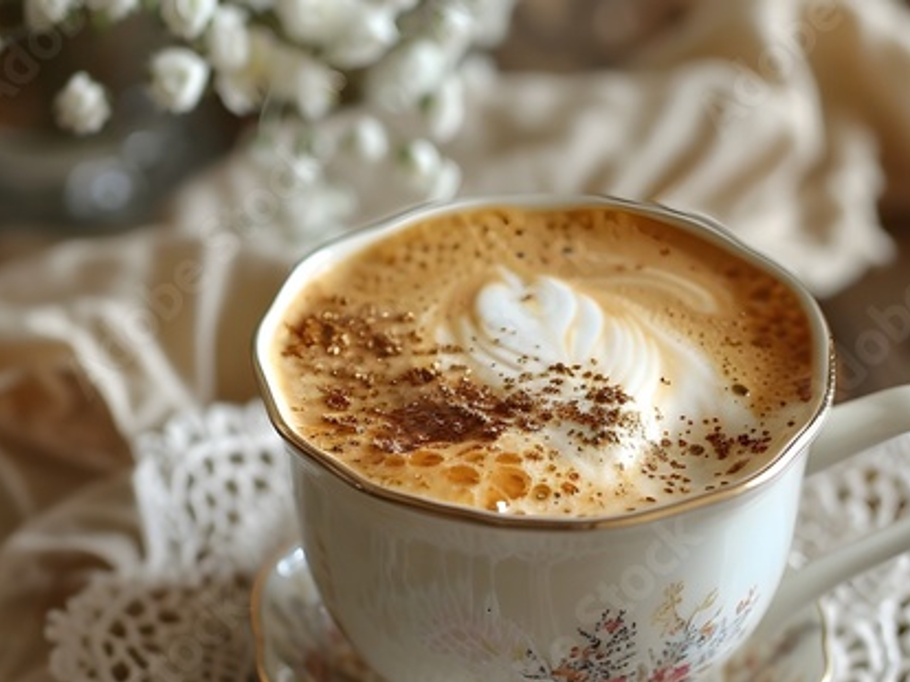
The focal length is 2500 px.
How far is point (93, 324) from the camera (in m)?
0.510
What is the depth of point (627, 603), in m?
0.387
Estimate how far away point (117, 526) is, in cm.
46.8
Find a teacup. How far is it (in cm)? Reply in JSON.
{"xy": [598, 566], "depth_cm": 37.9}
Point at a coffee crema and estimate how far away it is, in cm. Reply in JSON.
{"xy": [548, 359], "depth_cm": 40.3}
